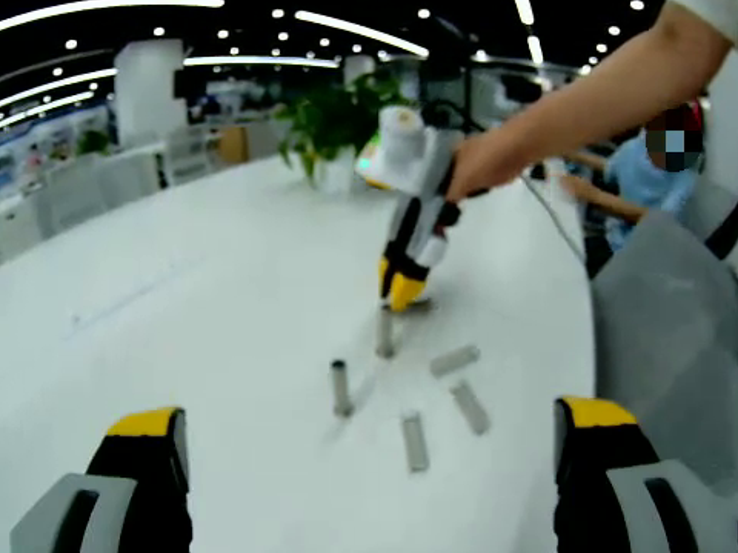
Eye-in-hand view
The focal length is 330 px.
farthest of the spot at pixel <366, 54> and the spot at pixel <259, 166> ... the spot at pixel <366, 54>
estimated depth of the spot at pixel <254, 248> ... 52 cm
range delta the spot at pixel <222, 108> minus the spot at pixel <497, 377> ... 443 cm
